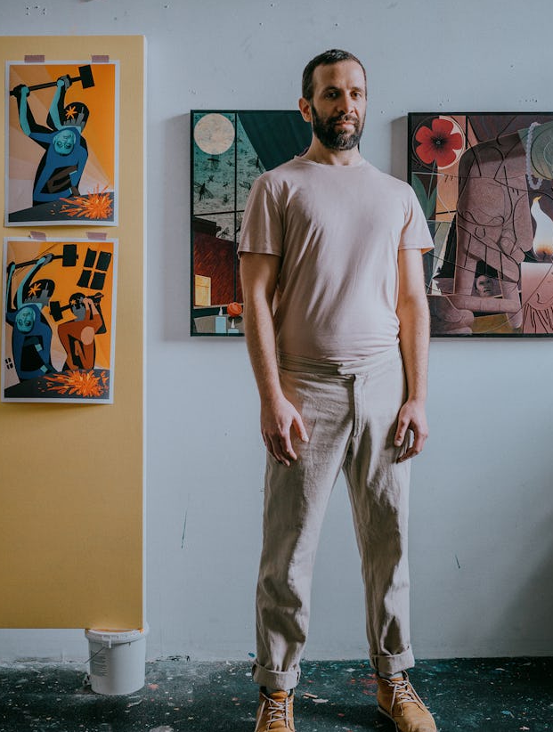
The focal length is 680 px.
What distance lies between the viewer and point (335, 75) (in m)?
1.59

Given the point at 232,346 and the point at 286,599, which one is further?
the point at 232,346

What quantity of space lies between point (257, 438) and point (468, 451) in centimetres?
66

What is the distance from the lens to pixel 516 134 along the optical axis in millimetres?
2085

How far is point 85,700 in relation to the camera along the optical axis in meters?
1.83

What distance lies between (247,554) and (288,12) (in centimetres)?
165

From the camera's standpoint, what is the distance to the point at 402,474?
5.41ft

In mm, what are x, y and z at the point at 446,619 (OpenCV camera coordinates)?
(533, 793, 2111)

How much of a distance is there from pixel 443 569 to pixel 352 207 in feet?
3.86

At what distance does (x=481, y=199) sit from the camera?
209 centimetres

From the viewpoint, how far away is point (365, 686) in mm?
1914

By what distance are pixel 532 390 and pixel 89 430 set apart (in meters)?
1.35

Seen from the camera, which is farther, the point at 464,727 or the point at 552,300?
the point at 552,300

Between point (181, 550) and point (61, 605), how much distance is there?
377mm

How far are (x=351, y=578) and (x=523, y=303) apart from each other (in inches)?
39.2

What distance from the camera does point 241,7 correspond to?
2101 millimetres

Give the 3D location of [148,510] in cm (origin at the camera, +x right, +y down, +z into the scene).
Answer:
(-40, 45, 211)

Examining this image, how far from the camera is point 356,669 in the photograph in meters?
2.03

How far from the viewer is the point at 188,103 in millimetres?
2098

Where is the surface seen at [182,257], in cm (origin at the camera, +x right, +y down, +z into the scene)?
(-29, -33, 210)

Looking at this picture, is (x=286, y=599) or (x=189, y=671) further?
(x=189, y=671)
